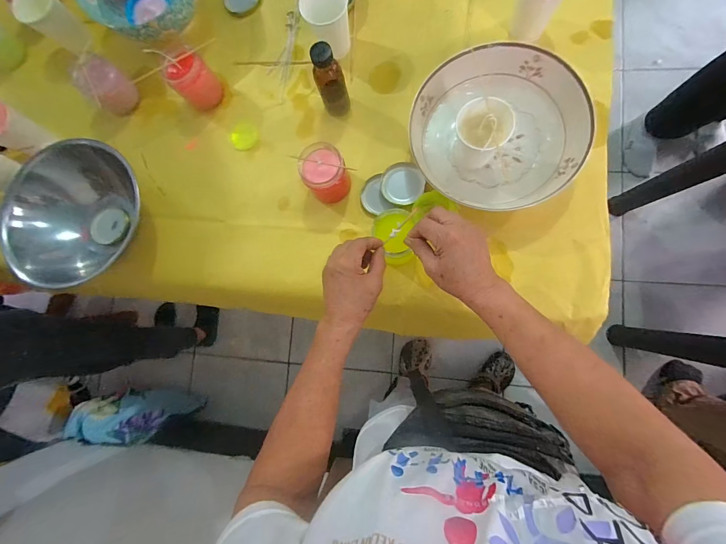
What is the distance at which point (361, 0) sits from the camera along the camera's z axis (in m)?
0.529

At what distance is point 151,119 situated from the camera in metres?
0.554

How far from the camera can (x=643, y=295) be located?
3.366 ft

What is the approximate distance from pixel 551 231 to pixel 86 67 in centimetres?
73.9

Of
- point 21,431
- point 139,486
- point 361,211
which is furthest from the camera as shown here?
point 21,431

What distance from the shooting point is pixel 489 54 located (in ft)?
1.525

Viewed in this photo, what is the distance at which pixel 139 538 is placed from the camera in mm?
667

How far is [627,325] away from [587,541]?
1.078 metres

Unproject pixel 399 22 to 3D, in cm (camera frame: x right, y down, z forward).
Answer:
(6.1, -41.4, 53.1)

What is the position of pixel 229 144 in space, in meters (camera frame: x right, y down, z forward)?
(-0.227, -0.215, 0.544)

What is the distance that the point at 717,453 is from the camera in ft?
2.905

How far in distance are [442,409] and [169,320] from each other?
114.2 centimetres

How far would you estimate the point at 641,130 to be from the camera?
39.69 inches

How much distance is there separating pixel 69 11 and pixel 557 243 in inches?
33.86

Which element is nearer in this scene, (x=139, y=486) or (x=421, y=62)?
(x=421, y=62)

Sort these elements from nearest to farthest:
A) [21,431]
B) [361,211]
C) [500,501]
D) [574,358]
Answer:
[500,501], [574,358], [361,211], [21,431]

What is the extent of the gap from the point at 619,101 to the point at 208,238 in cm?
131.3

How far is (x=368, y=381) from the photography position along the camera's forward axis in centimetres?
124.5

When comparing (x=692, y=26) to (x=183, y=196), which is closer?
(x=183, y=196)

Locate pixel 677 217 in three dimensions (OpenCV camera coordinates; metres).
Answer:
(0.987, -0.170, 1.007)

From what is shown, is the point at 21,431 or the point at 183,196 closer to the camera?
the point at 183,196

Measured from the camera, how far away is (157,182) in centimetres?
55.0

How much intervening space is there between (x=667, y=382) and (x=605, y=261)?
0.812 meters
